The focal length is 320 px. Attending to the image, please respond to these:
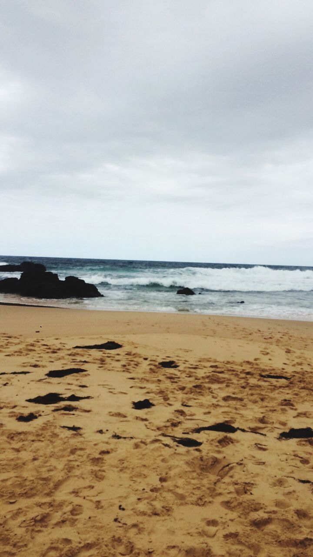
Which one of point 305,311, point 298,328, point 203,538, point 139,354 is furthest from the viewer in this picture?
point 305,311

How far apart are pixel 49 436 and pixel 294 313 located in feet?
46.1

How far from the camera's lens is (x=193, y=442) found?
3.29 m

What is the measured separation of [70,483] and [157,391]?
2.19 metres

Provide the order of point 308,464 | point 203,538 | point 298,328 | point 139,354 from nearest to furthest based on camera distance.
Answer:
point 203,538, point 308,464, point 139,354, point 298,328

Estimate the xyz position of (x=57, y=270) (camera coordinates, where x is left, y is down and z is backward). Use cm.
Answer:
(1424, -122, -4525)

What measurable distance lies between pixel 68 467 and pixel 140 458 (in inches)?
25.7

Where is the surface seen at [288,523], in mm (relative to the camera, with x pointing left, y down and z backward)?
(-948, 1756, -2268)

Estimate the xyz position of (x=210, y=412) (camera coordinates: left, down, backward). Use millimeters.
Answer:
(-689, 1708, -4020)

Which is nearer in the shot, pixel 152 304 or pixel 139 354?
pixel 139 354

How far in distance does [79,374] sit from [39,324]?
18.4 feet

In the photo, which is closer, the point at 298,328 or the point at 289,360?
the point at 289,360

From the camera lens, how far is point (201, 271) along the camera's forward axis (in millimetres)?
42000

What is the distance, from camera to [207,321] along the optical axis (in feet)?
38.0

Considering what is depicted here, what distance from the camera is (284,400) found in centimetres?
461

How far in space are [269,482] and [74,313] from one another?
35.4 feet

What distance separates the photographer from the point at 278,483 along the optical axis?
272 cm

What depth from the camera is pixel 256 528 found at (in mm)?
2211

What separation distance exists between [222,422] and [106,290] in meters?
20.7

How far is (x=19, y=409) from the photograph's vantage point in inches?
147

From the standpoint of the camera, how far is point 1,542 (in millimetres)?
1959

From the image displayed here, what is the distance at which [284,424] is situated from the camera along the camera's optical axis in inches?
150

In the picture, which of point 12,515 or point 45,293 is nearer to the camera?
point 12,515
